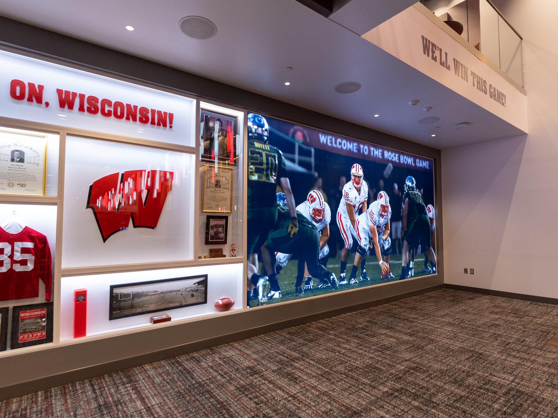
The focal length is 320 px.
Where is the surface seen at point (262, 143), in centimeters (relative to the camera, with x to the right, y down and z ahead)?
(-22, -87, 419)

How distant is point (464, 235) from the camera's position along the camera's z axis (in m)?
6.86

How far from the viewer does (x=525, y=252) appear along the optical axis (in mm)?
5986

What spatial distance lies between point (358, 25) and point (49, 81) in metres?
2.78

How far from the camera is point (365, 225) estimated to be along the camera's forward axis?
5.53 metres

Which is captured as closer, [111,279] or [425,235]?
[111,279]

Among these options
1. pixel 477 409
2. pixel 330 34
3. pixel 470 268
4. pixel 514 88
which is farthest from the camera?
pixel 470 268

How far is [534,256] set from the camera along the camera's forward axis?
5.86 metres

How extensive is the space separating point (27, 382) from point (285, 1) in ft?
11.9

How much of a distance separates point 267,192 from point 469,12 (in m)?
4.32

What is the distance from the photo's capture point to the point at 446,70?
3.94 meters

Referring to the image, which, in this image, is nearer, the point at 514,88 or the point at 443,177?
the point at 514,88

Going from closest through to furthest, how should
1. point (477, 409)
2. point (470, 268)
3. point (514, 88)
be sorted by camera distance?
point (477, 409) → point (514, 88) → point (470, 268)

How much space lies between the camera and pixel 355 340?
3766 mm

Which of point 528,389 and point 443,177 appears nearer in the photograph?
point 528,389

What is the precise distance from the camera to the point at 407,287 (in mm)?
6163

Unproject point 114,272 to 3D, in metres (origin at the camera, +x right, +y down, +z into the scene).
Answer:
(-1.60, 0.62, 3.04)

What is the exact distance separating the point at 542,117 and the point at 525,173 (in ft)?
3.40

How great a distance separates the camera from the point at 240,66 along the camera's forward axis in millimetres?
3390

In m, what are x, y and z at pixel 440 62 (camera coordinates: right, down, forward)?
(1.95, -1.77, 3.85)

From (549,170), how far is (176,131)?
6.38m

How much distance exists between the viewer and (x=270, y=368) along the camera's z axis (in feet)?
9.84

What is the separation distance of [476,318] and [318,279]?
2.40 meters
